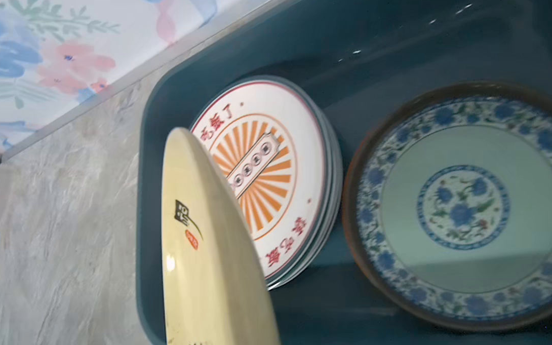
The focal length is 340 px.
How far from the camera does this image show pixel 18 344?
1.765 ft

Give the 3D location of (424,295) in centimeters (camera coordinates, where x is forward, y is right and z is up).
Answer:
(22.9, 10.1, -7.8)

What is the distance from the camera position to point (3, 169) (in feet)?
2.345

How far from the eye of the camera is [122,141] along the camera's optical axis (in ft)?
1.615

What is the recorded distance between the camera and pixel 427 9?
275mm

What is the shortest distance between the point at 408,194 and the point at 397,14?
0.134 m

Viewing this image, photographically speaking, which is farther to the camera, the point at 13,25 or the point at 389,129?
the point at 13,25

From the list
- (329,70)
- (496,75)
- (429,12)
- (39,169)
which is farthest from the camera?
(39,169)

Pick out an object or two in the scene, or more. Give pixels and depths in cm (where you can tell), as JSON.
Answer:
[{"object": "blue-patterned plate", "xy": [481, 206], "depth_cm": 22.7}, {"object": "pale yellow plate", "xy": [218, 312]}]

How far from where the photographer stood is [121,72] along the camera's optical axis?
55.1 centimetres

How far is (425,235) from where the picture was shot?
0.241 metres

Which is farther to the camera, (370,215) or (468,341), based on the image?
(370,215)

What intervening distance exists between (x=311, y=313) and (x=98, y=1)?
42.3cm

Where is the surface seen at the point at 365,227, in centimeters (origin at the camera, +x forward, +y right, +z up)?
(26.0, 6.8, -4.0)

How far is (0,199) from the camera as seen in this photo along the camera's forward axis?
693 millimetres

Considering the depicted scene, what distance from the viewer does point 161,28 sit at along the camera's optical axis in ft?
1.557

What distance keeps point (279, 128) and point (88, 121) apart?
401mm

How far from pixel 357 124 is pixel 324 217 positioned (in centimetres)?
8.8
